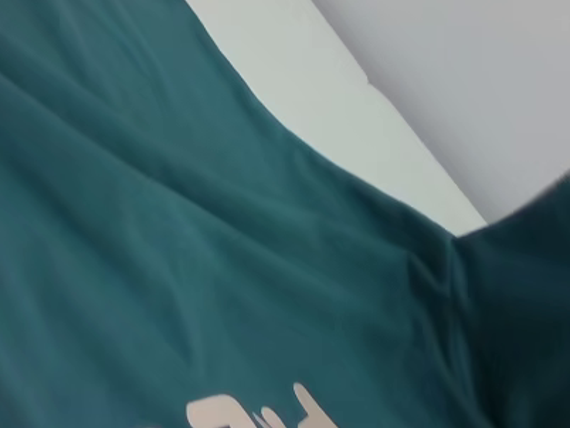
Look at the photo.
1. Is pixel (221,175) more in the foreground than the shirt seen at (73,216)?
No.
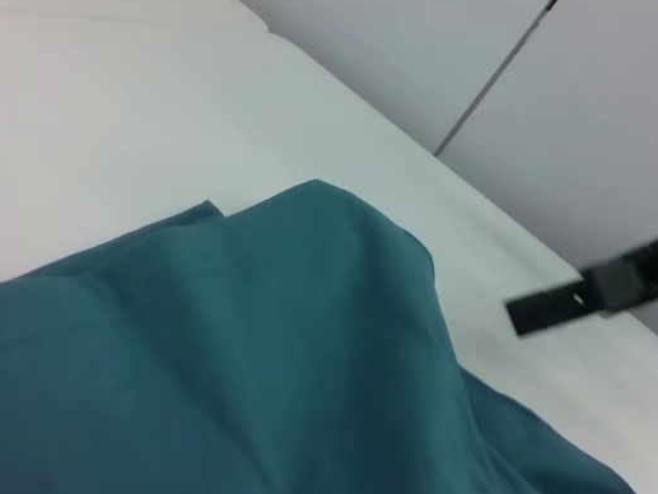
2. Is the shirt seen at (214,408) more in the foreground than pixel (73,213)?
Yes.
